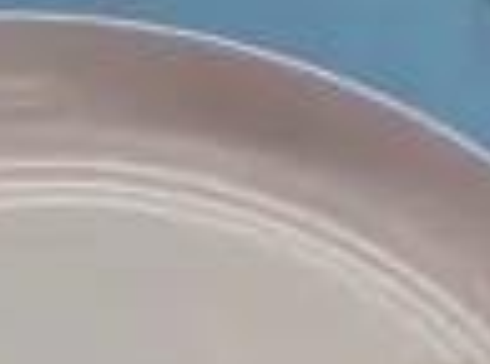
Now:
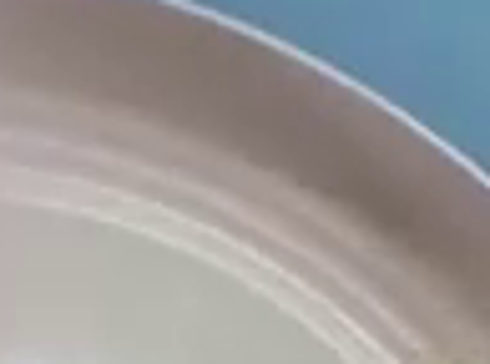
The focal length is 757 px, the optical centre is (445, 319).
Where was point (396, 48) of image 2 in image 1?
[198, 11]
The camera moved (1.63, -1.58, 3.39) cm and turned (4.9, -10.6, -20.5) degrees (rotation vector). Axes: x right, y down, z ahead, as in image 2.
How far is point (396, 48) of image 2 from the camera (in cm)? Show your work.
In image 1: (198, 11)
Lens distortion: too large to triangulate
Depth ≈ 24.7 cm
